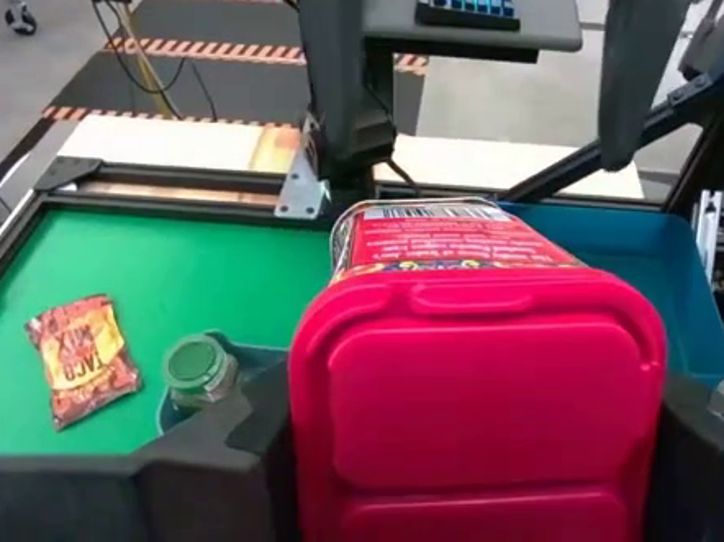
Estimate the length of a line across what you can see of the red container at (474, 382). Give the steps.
True span ≈ 4.6 cm
Opposite edges: (289, 370), (665, 370)
Span in pixels = 665 − 289 = 376 px
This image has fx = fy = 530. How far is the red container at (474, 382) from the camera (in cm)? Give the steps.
Depth = focal length × true span ÷ span in pixels = 530 × 4.6 ÷ 376 = 6.5 cm
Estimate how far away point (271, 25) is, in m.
2.549
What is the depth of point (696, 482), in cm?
6.4
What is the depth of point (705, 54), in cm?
138.0
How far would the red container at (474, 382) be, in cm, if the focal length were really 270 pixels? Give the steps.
Depth = focal length × true span ÷ span in pixels = 270 × 4.6 ÷ 376 = 3.3 cm
